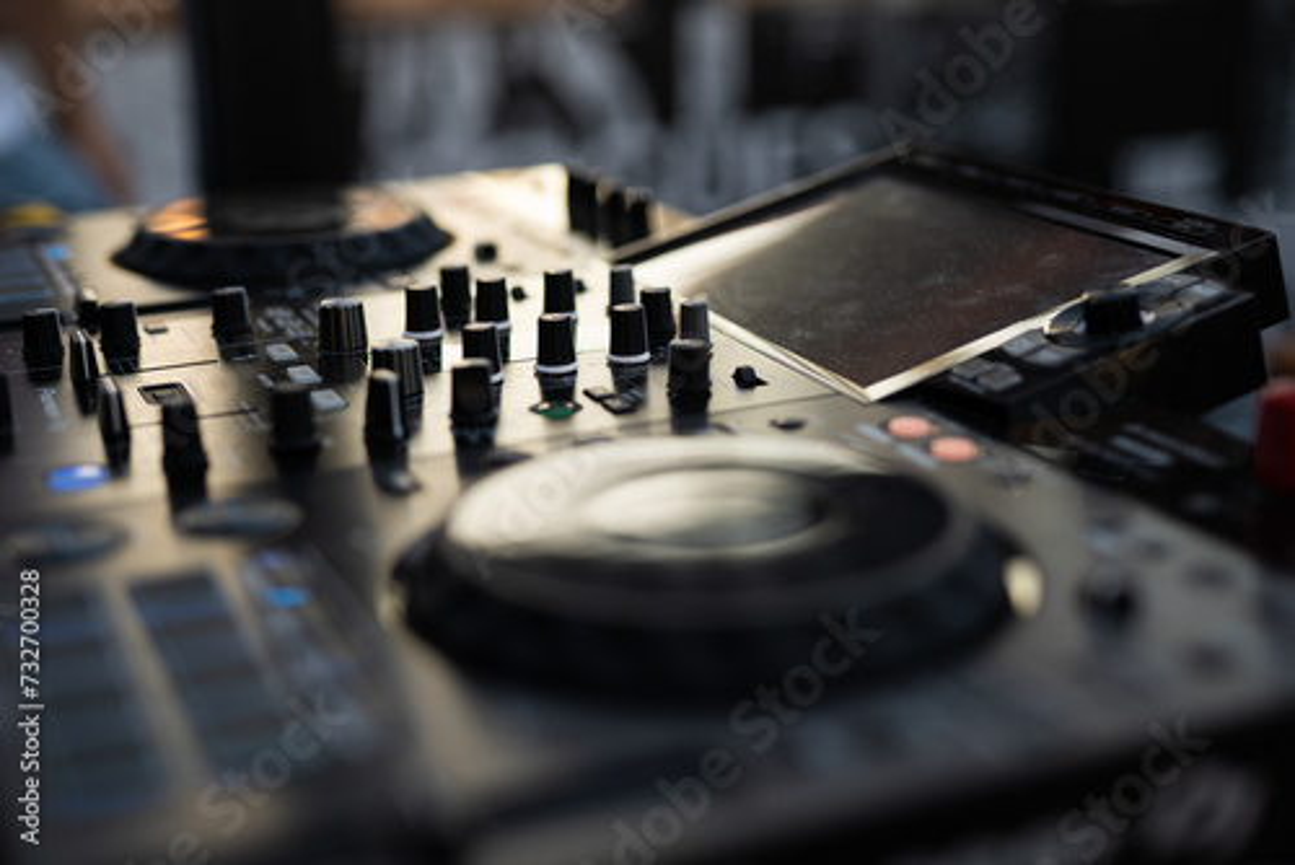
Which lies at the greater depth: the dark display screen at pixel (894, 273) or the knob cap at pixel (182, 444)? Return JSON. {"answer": "dark display screen"}
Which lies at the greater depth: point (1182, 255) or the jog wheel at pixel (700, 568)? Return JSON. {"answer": "point (1182, 255)"}
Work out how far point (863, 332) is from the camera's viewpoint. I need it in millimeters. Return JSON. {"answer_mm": 717}
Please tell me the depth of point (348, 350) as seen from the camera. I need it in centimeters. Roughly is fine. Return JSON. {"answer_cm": 73}
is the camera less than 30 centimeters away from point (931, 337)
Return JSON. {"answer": false}
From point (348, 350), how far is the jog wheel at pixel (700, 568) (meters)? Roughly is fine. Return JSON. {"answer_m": 0.25}
